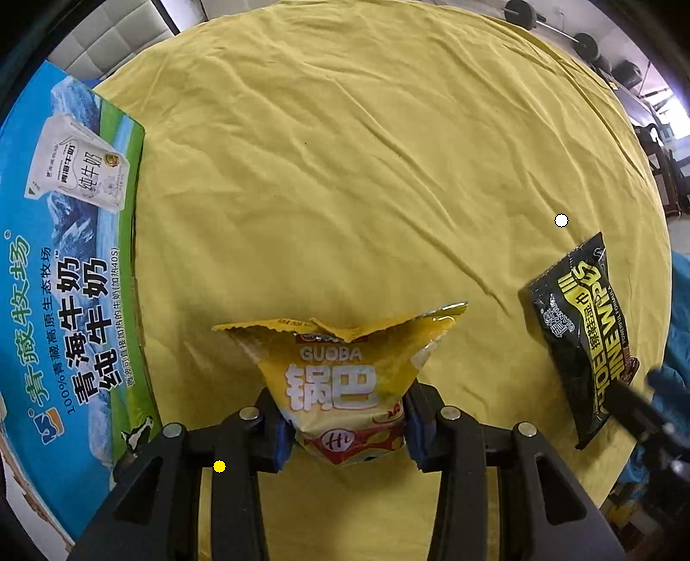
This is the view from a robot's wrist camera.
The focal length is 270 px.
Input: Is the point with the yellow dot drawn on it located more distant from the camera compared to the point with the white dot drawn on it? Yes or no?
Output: No
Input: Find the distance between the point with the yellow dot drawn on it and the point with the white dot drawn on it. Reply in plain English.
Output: It's about 0.223 m.
